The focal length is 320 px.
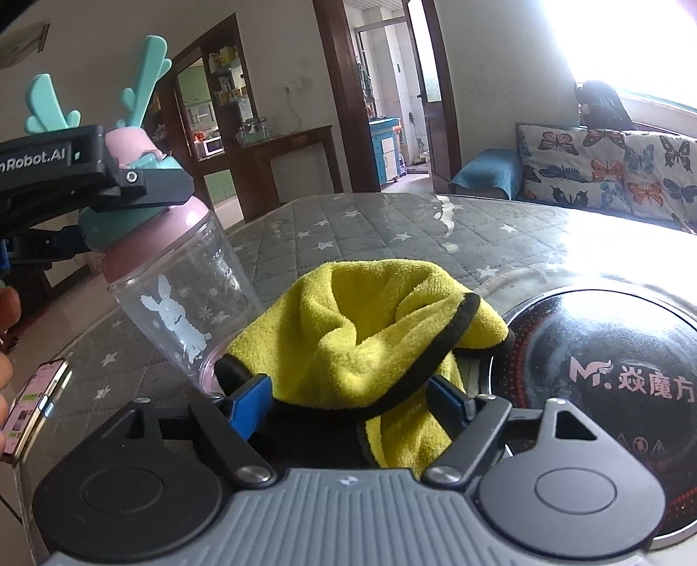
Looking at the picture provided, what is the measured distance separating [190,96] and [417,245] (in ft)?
14.412

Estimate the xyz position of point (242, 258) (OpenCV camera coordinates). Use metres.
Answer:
(-0.148, -0.061, 0.443)

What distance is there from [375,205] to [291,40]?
2429 millimetres

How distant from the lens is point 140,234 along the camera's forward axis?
14.0 centimetres

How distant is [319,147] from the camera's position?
2.344 m

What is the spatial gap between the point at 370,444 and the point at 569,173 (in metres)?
1.716

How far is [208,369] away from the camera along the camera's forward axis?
0.620 ft

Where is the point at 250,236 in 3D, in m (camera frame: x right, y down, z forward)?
(-0.162, -0.110, 0.525)

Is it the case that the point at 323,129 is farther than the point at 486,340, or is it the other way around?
the point at 323,129

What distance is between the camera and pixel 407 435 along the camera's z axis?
14.7 cm

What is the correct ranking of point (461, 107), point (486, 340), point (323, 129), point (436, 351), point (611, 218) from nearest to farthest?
1. point (436, 351)
2. point (486, 340)
3. point (611, 218)
4. point (461, 107)
5. point (323, 129)

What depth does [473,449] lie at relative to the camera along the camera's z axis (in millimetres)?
64

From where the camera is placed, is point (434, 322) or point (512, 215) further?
point (512, 215)

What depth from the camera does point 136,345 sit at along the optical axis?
0.991ft

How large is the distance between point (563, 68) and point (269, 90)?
7.406 ft

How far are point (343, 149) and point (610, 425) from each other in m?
2.489

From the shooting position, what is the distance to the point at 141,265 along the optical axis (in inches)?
5.55

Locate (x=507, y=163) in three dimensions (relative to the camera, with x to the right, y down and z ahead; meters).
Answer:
(0.727, -0.626, 1.250)

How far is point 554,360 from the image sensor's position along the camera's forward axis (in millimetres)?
184

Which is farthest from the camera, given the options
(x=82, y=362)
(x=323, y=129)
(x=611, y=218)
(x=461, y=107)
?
(x=323, y=129)

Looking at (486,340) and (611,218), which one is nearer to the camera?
(486,340)

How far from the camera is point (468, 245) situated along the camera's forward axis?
0.345 m

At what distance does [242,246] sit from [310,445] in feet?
1.298
